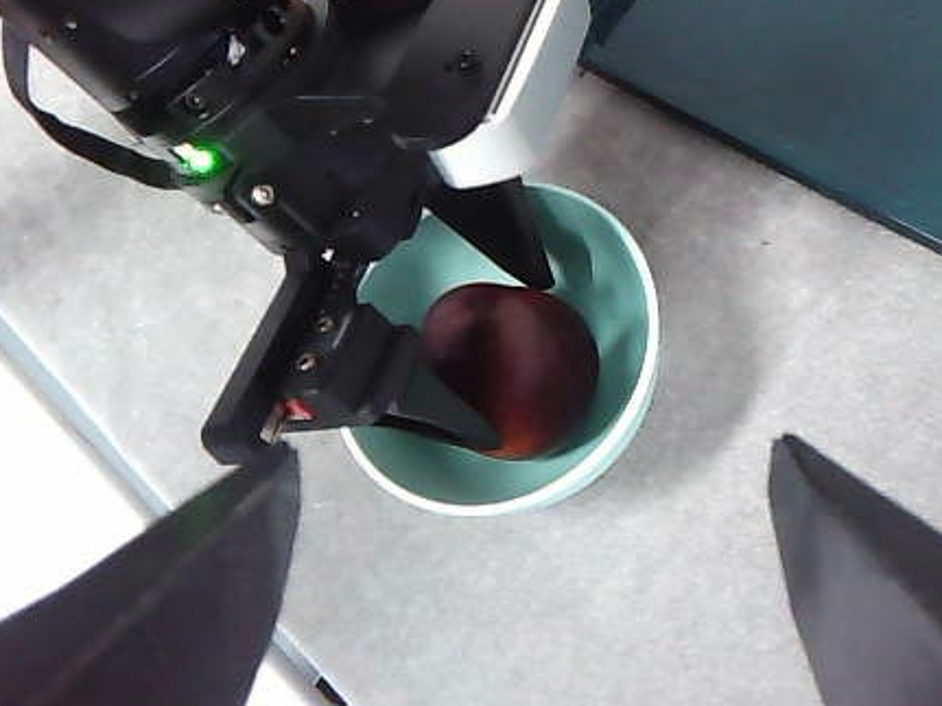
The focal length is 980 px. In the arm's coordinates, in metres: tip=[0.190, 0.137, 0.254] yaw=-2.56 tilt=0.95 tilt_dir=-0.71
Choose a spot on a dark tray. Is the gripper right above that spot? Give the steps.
Dark tray: at (908, 40)
Going straight down, the gripper lands at: (788, 681)
Gap right in the image ≈ 0.076 m
Gap up in the image ≈ 0.229 m
Image right, in the arm's axes = (cos(yaw), sin(yaw)) = (cos(-2.56), sin(-2.56)) = (-0.836, -0.549)
Image up, in the arm's axes = (-sin(yaw), cos(yaw)) = (0.549, -0.836)
Move = gap right * image right + gap up * image up = 0.076 * (-0.836, -0.549) + 0.229 * (0.549, -0.836) = (0.062, -0.233) m
Goal = tip + move = (0.190, 0.137) + (0.062, -0.233) = (0.252, -0.096) m
Length of the move = sqrt(0.062^2 + (-0.233)^2) = 0.241 m
Lined up (within 0.02 m)? 0.241 >= 0.02, so no
